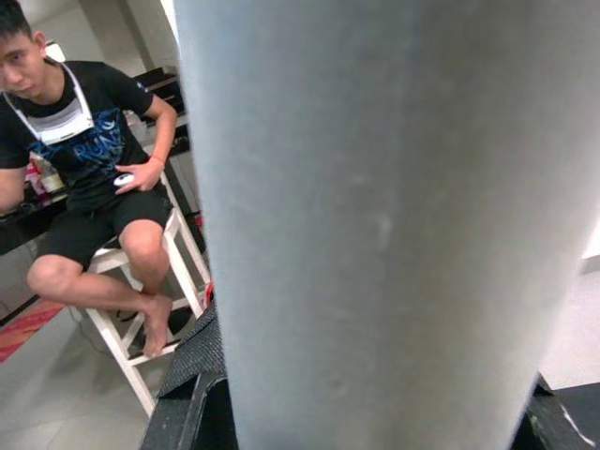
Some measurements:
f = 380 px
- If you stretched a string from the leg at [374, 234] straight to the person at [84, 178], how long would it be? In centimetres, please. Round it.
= 130
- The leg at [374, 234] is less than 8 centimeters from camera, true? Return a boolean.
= True
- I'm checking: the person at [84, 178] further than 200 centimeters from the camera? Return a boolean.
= False
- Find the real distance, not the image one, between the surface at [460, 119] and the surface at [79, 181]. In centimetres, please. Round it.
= 132
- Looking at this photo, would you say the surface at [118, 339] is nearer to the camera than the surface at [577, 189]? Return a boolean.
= False
